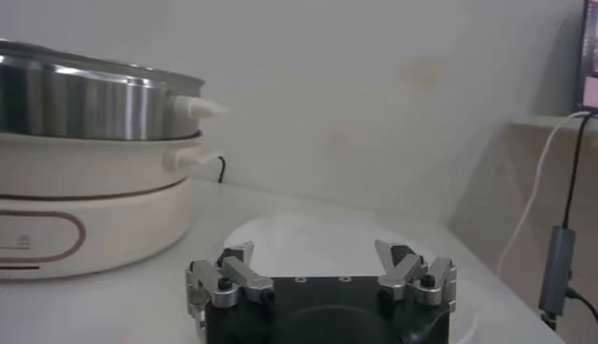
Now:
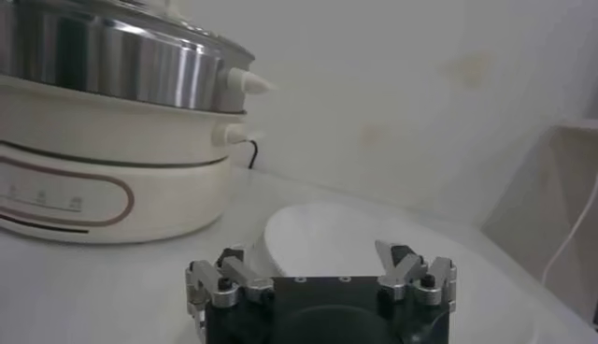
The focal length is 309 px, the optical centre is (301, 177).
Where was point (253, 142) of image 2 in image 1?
[220, 157]
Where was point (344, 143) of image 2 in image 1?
[309, 152]
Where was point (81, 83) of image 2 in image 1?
[25, 126]
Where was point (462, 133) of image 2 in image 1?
[421, 136]
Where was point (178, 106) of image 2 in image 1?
[128, 138]
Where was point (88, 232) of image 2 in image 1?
[39, 267]
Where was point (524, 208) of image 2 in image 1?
[483, 204]
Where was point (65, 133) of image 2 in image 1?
[11, 174]
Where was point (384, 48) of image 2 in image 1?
[341, 58]
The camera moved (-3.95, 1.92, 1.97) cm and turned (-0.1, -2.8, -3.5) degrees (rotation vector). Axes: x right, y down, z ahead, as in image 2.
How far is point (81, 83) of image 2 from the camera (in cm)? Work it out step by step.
Match in image 1: (25, 126)
Lens distortion: small
With the camera's turn undone = (25, 126) rotated by (0.1, 2.8, 3.5) degrees = (54, 112)
Disparity in y = 112 - 83 = 29 px
Pixels from centre = 112 - 177 = -65 px
Depth = (focal length · move down - pixels from centre · move ahead) / disparity = (309 · 1.92 - (-65) · 1.97) / 29 = (593.28 - (-128.05)) / 29 = 721.33 / 29 = 24.9 cm
